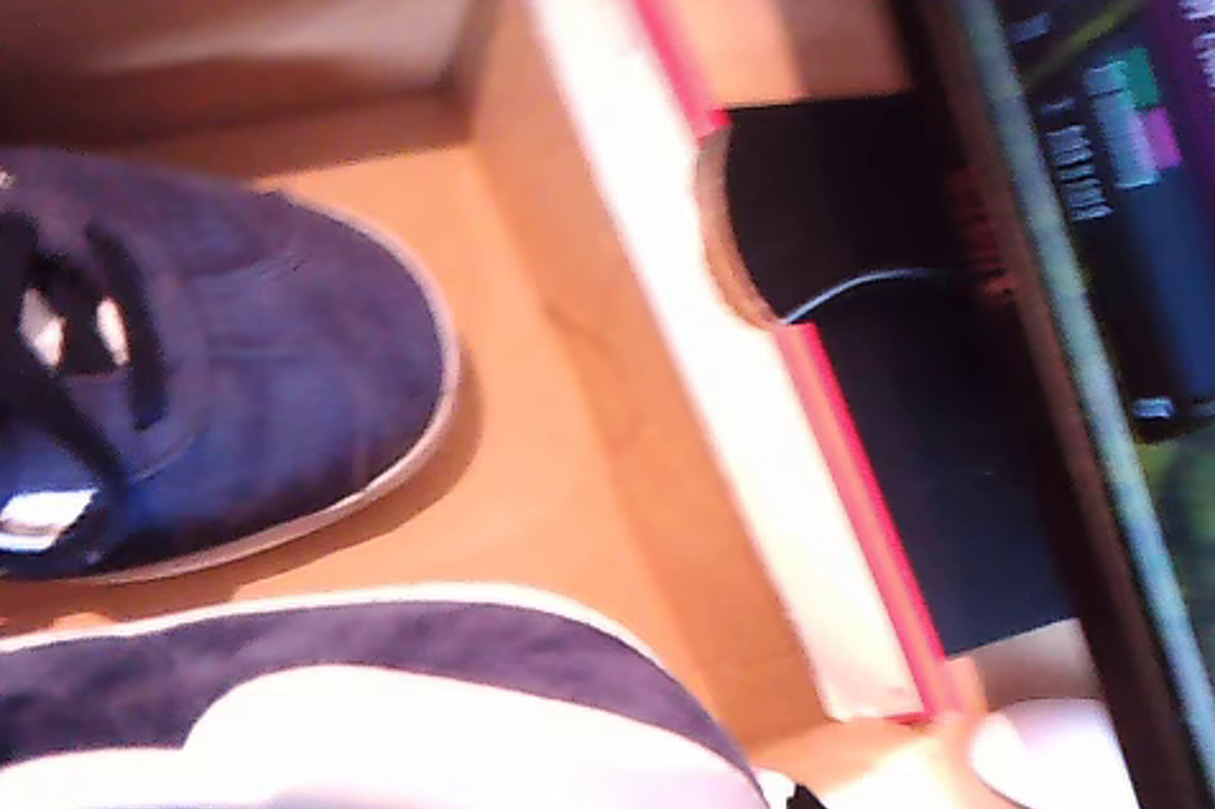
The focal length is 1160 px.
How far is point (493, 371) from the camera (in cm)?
32.6
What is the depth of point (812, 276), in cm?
24.9
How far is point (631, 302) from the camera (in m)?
0.280
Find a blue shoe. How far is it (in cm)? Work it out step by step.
Pixel: (156, 371)
Opposite edges: (169, 169), (169, 572)
Size in pixels = 572 - 169 = 403 px
True size ≈ 8.6 cm
Depth = focal length × true size / size in pixels = 1160 × 8.6 / 403 = 24.8 cm
